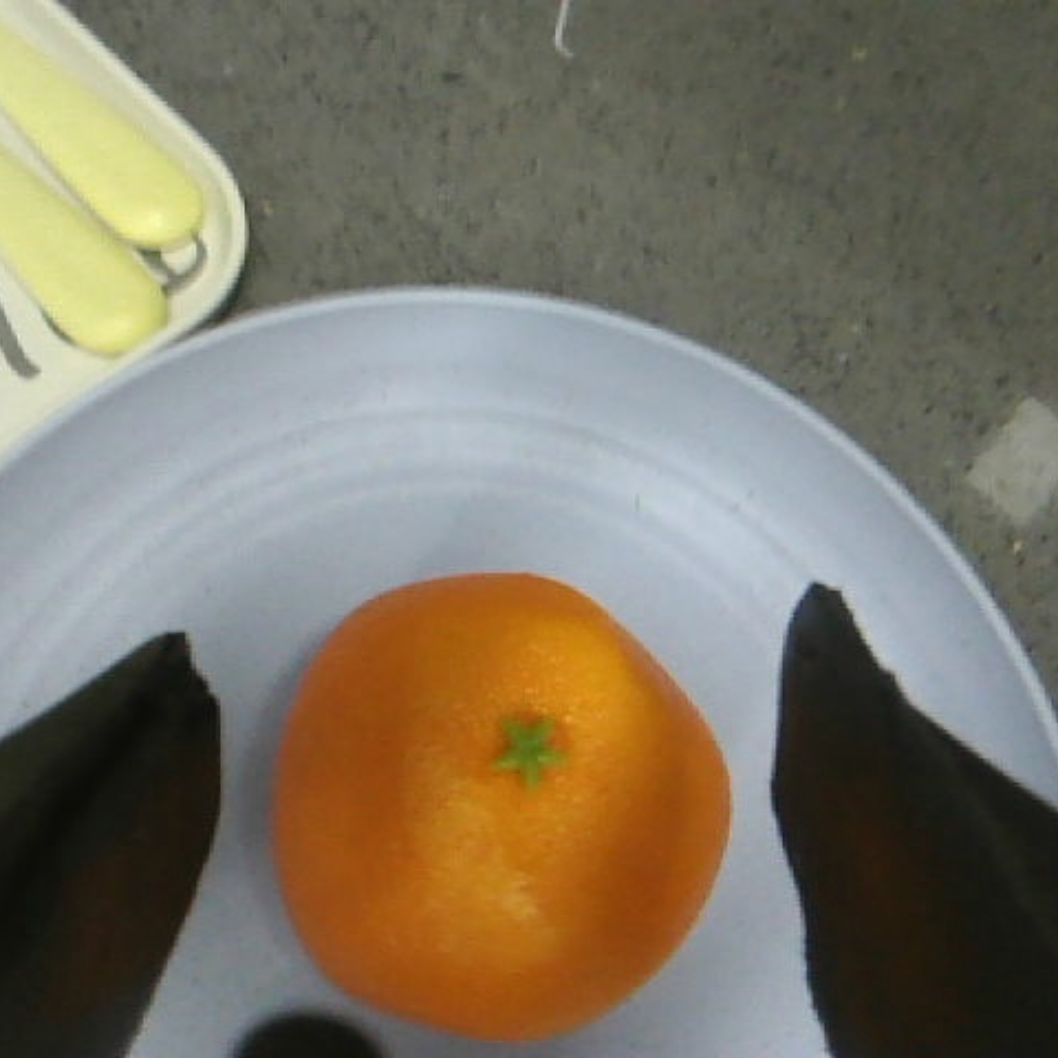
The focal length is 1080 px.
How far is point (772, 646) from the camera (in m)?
0.233
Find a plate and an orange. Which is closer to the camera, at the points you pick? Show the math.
Plate: pixel (479, 419), depth ≈ 23.4 cm
Orange: pixel (501, 807), depth ≈ 15.5 cm
Compare the depths: 15.5 < 23.4
Closer: orange
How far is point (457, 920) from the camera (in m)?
0.155
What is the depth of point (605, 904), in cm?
15.8
